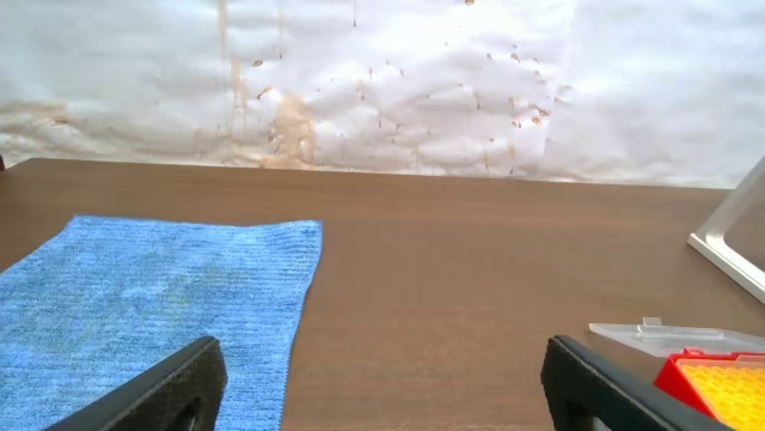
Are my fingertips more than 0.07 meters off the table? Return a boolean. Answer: true
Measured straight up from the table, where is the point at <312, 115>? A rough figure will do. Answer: Its height is 0.08 meters.
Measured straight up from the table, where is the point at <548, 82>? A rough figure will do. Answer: Its height is 0.15 meters.
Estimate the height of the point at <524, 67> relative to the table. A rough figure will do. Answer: It's 0.17 meters up.
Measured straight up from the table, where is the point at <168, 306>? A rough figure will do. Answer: It's 0.00 meters up.
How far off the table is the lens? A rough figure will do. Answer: The camera is at 0.25 meters.
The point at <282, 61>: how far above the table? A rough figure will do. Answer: Its height is 0.16 meters.
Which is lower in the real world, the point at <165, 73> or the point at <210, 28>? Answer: It's the point at <165, 73>.
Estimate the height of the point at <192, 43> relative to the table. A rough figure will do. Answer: It's 0.18 meters up.
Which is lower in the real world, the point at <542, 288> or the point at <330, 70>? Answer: It's the point at <542, 288>.
